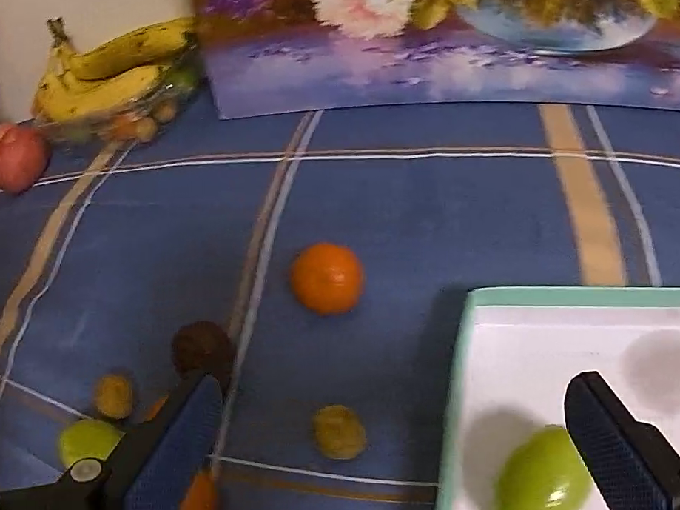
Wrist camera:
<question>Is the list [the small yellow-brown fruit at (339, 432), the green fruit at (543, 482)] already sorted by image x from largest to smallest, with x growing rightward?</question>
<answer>No.</answer>
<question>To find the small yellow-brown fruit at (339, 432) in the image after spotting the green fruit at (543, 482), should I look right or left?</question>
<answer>Left.</answer>
